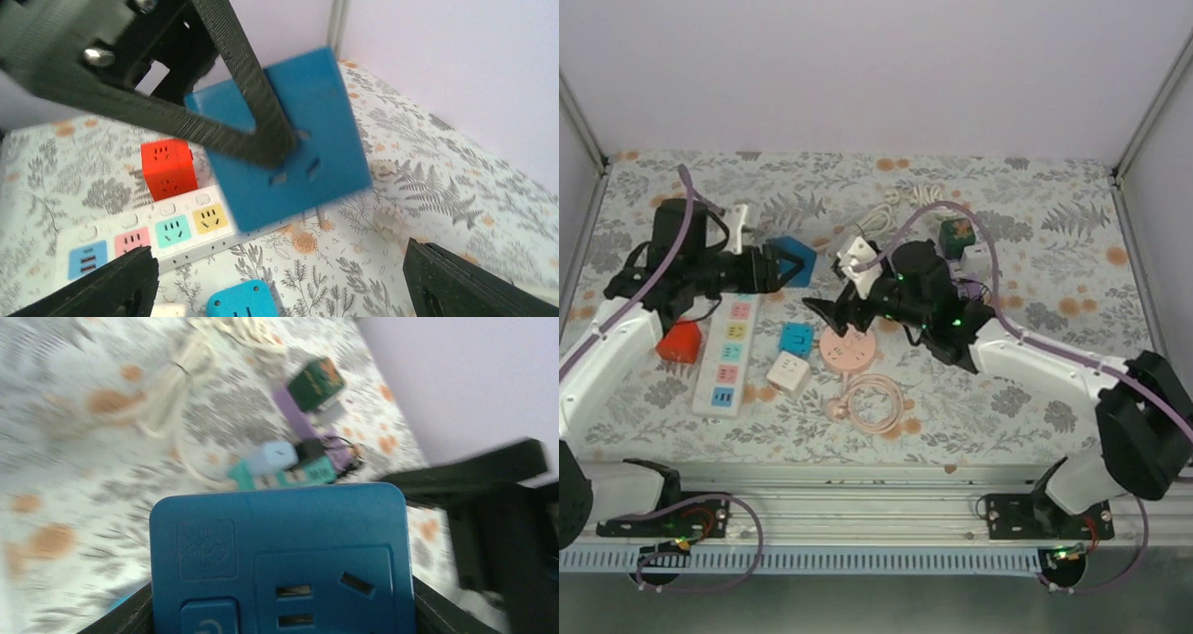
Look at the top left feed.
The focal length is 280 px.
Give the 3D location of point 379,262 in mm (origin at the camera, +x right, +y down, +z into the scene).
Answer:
(116, 118, 332)

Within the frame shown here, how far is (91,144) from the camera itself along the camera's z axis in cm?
44.8

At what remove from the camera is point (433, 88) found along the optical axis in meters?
0.544

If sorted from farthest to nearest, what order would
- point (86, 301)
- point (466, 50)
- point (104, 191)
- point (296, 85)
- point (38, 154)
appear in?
point (466, 50)
point (38, 154)
point (104, 191)
point (296, 85)
point (86, 301)

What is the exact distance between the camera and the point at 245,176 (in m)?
0.105

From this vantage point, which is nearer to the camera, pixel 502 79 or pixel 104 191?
pixel 104 191

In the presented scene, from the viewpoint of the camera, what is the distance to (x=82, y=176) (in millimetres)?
400

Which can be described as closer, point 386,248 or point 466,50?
point 386,248

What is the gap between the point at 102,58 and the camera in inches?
3.23

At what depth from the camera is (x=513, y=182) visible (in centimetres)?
43.7

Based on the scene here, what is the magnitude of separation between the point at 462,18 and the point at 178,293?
0.572 metres

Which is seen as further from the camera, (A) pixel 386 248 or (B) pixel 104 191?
(B) pixel 104 191

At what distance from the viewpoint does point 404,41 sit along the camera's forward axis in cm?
56.7

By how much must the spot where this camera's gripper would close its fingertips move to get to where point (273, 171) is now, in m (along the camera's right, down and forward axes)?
(-0.005, -0.030, 0.010)

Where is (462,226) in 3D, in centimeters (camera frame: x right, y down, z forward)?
(24.1, 8.7, 37.3)

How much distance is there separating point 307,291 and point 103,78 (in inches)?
11.24

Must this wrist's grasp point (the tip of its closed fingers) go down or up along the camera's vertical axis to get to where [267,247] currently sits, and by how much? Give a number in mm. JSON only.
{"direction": "down", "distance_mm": 69}

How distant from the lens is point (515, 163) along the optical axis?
459 mm

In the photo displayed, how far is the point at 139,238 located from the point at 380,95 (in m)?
0.523

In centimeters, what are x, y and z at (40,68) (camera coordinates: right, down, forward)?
(-6.5, -2.5, 7.6)

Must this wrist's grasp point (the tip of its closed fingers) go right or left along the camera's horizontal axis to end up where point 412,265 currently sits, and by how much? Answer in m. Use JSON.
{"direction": "right", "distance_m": 0.043}

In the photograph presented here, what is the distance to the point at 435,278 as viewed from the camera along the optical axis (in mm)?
82

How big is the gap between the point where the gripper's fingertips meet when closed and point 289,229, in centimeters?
26.6

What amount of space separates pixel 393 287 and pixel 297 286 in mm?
107

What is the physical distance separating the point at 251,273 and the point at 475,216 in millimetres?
313

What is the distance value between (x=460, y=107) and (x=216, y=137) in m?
0.548

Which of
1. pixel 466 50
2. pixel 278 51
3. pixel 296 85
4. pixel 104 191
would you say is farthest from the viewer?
pixel 278 51
